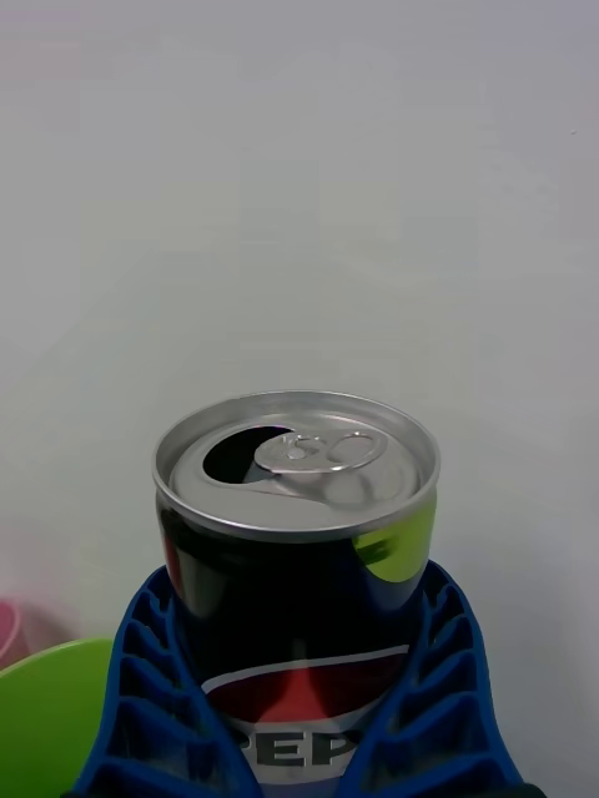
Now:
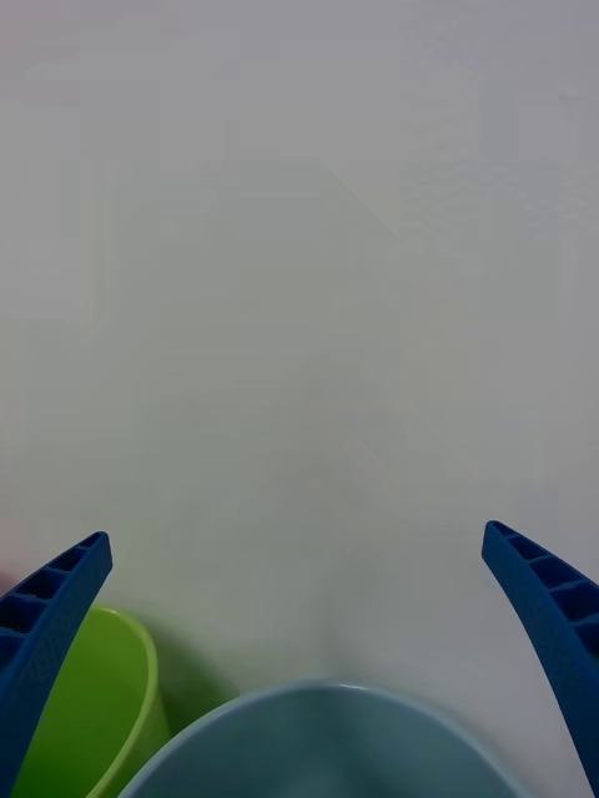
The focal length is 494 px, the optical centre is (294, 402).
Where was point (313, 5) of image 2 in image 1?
[297, 106]
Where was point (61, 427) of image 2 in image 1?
[90, 475]
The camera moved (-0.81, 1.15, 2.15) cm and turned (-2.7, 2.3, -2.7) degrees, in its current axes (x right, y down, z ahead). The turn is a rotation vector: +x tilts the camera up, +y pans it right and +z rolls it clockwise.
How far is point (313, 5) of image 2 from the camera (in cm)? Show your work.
Same point in image 1: (297, 106)
Lens distortion: too large to triangulate
Depth ≈ 17.9 cm
